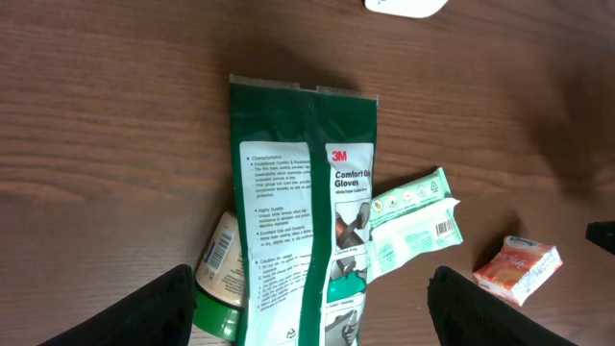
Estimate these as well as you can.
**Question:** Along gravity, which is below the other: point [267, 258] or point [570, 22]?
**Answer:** point [570, 22]

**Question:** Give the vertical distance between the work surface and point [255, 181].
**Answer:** ~84mm

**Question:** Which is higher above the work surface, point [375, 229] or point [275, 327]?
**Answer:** point [275, 327]

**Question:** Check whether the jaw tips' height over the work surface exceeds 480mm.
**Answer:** no

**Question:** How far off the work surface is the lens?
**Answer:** ~298mm

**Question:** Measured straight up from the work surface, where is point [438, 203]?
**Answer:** ~18mm

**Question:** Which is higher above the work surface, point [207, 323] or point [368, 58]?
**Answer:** point [207, 323]

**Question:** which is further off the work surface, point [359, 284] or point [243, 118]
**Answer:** point [243, 118]

